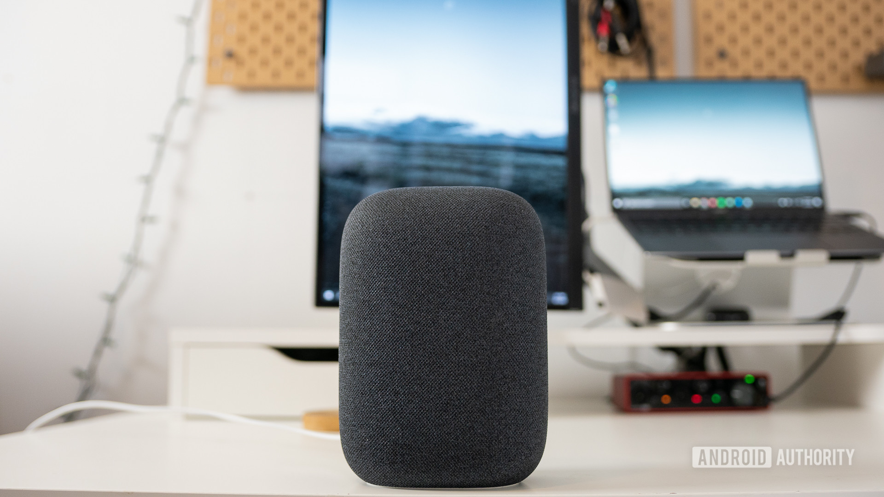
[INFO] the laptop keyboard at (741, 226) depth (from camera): 86.3cm
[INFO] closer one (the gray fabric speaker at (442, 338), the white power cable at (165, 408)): the gray fabric speaker
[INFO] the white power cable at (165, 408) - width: 0.5cm
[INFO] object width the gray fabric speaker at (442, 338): 12.1cm
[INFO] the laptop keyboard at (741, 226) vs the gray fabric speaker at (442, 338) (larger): the laptop keyboard
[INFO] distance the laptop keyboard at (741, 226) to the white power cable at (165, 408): 62.3cm
